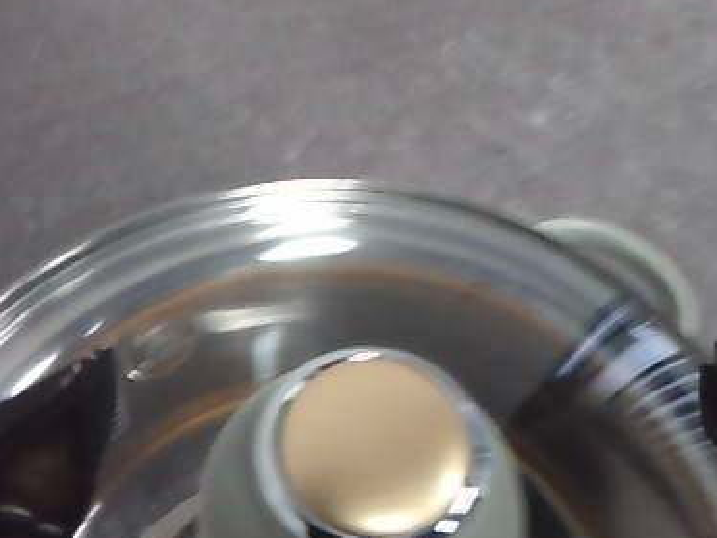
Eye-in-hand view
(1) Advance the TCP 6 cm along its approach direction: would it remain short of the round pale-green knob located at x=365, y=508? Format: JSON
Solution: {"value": false}
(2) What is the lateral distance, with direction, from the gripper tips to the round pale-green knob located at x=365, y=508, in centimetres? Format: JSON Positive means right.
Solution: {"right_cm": -0.9}
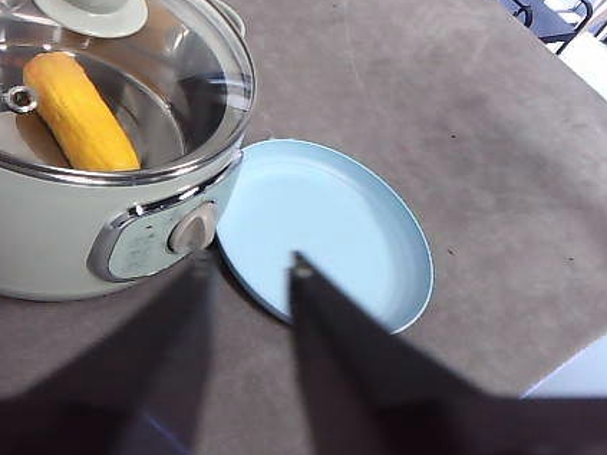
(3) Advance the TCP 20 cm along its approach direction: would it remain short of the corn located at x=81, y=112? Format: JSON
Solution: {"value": true}
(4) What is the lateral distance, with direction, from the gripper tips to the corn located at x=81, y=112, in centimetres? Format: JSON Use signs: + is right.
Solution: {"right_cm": -11.6}
